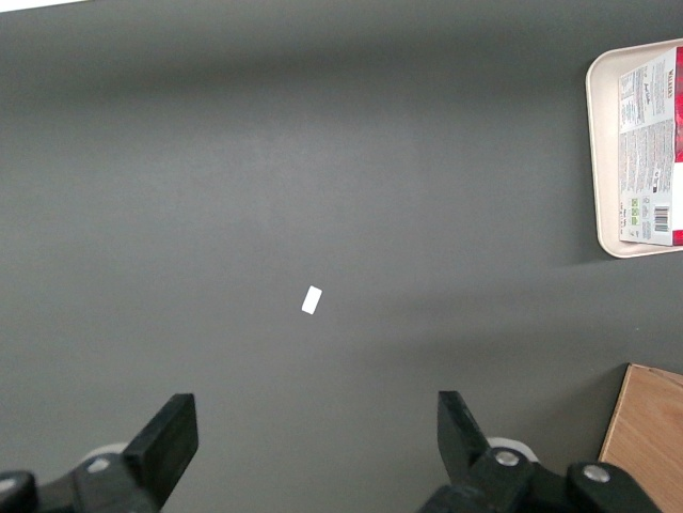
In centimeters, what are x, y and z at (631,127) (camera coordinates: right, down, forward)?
(35.0, -16.4, 50.2)

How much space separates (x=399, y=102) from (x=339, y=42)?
0.110m

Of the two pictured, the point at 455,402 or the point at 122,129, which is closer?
the point at 455,402

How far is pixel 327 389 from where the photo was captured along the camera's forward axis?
1.949 ft

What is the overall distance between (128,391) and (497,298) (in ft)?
1.800

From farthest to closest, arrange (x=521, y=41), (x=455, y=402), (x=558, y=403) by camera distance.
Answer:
(x=558, y=403) → (x=521, y=41) → (x=455, y=402)

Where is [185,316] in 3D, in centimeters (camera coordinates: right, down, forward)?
(-22.7, 7.8, 58.9)

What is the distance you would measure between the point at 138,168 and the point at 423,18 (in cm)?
42.8

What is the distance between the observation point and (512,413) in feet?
1.930

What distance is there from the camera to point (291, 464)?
2.014 feet

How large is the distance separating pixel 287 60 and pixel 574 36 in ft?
1.212

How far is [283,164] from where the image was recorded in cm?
56.0

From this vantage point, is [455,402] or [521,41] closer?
[455,402]

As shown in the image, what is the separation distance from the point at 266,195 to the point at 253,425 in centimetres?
33.5

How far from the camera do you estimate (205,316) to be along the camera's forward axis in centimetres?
58.8

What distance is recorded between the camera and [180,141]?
1.841 feet

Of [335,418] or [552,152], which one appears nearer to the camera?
[552,152]

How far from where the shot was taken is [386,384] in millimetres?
591

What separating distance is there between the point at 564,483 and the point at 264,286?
51.1 centimetres

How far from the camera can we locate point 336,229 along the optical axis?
56.6 centimetres

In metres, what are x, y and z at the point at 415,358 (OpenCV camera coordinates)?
(0.101, 0.136, 0.585)

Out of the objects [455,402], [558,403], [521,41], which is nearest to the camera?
[455,402]

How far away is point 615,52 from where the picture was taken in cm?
51.8
